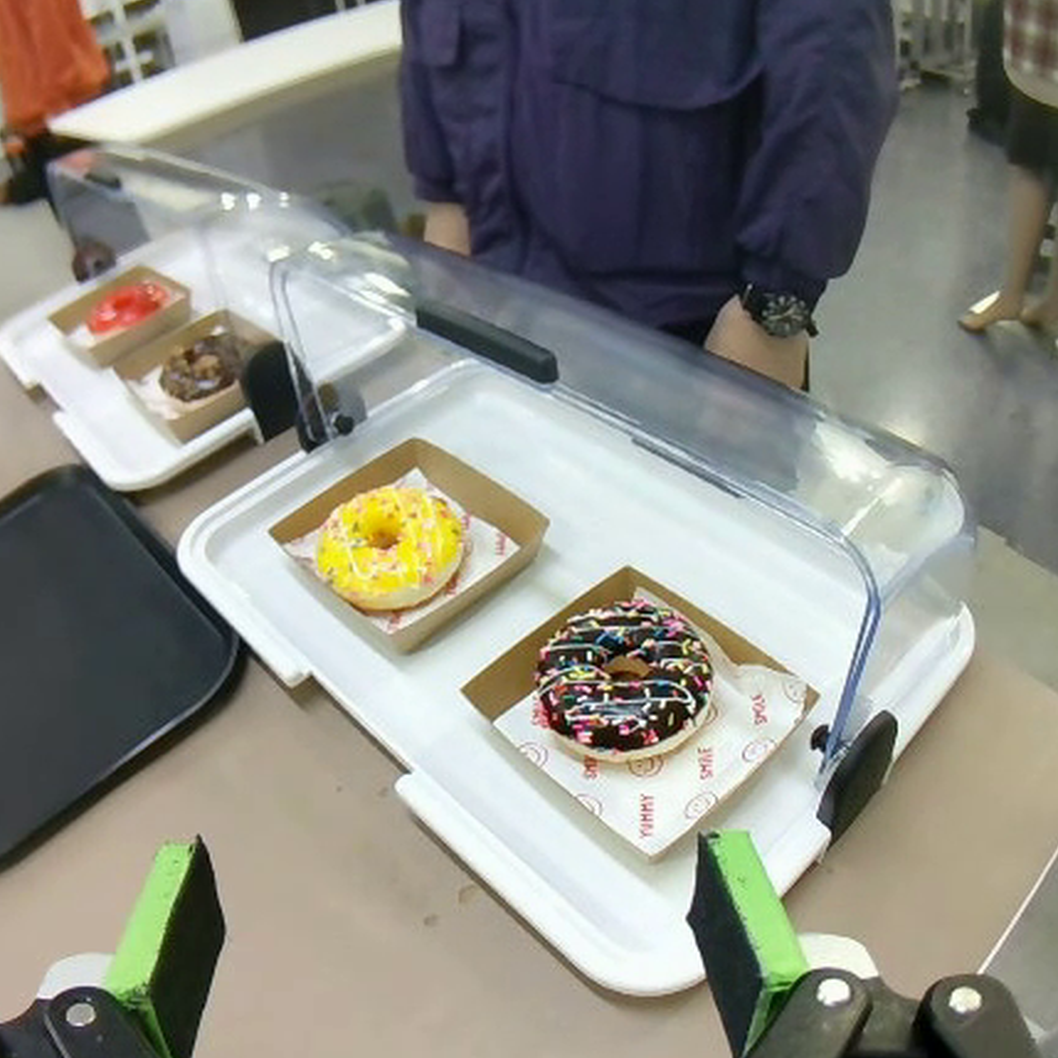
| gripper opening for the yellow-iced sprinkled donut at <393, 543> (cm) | 9.2 |
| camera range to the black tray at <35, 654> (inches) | 22.5 |
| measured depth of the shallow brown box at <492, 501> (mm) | 589 |
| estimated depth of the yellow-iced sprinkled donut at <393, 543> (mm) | 567 |
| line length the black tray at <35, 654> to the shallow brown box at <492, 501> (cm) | 34.2 |
